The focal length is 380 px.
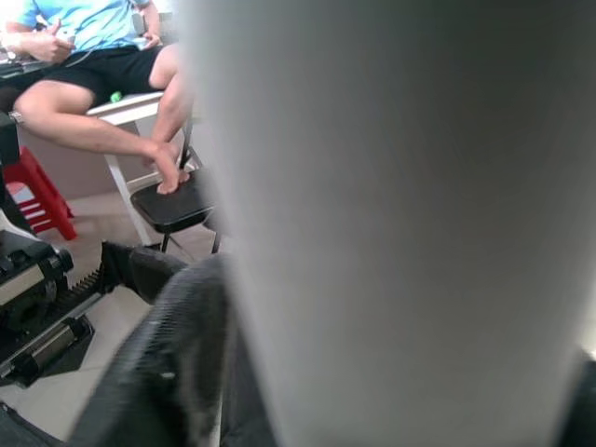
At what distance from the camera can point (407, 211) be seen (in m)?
0.049

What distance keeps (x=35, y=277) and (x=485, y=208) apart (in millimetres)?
173

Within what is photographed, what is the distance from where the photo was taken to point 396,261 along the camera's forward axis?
0.171 ft

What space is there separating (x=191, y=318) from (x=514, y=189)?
2.22 inches

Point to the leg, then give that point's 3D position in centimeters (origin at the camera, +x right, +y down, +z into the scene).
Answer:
(400, 223), at (1.4, 0.1, 5.0)

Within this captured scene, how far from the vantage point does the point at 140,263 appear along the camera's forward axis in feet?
0.564

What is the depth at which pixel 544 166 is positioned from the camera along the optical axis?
0.155 ft

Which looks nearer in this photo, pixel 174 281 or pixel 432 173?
pixel 432 173

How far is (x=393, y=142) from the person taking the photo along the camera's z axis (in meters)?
0.047

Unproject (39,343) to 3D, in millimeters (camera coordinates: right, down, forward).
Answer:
(-109, 52, 157)

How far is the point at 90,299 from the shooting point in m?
0.178

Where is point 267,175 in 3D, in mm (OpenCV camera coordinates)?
(-4, -6, 53)

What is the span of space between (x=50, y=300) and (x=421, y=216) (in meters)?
0.170

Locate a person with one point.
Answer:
[102, 85]

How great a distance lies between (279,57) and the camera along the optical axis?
0.150 feet

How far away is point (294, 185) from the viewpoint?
0.052 m

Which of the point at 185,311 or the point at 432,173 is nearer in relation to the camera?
the point at 432,173

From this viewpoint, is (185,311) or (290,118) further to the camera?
(185,311)

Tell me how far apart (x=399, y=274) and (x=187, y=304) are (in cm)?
4.0
